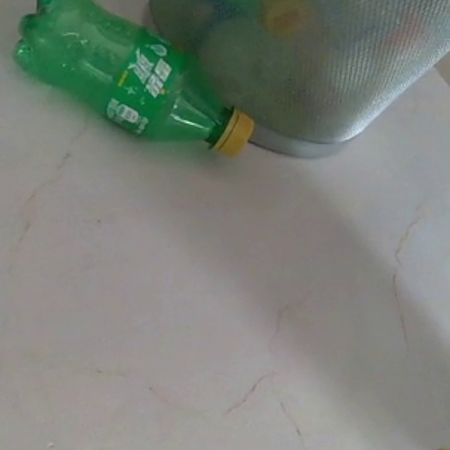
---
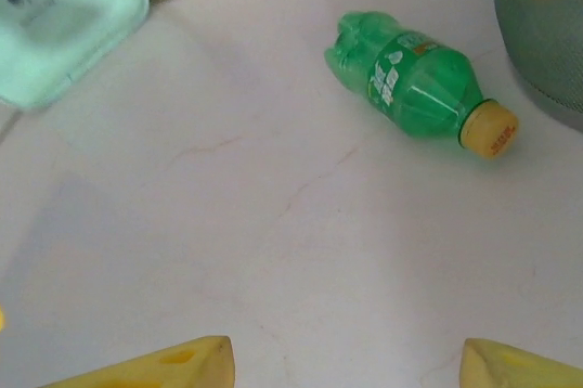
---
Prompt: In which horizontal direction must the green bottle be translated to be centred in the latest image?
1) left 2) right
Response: 1) left

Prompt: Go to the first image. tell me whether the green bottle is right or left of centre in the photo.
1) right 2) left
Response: 2) left

